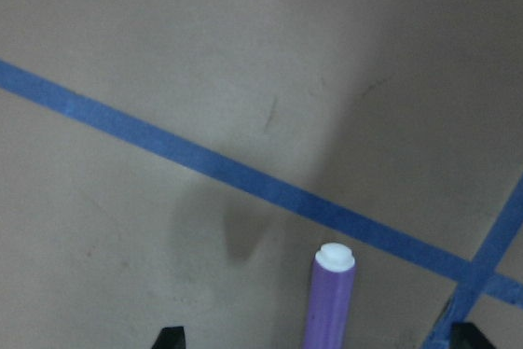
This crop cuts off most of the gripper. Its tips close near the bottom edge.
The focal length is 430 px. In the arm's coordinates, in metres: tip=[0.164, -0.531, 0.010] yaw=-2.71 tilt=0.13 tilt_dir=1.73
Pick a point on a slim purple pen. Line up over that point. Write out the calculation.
Slim purple pen: pixel (327, 327)
Where the gripper would land: (313, 316)
Gap right in the picture ≈ 0.006 m
Gap up in the picture ≈ -0.005 m
Picture right, in the arm's axes = (cos(yaw), sin(yaw)) = (cos(-2.71), sin(-2.71)) = (-0.908, -0.418)
Picture up, in the arm's axes = (-sin(yaw), cos(yaw)) = (0.418, -0.908)
Move = gap right · picture right + gap up · picture up = 0.006 · (-0.908, -0.418) + (-0.005) · (0.418, -0.908) = (-0.008, 0.002) m
New position = tip + move = (0.164, -0.531) + (-0.008, 0.002) = (0.156, -0.529) m
Length of the move = √((-0.008)² + 0.002²) = 0.008 m
Already lined up (within 0.02 m)? 0.008 < 0.02, so yes
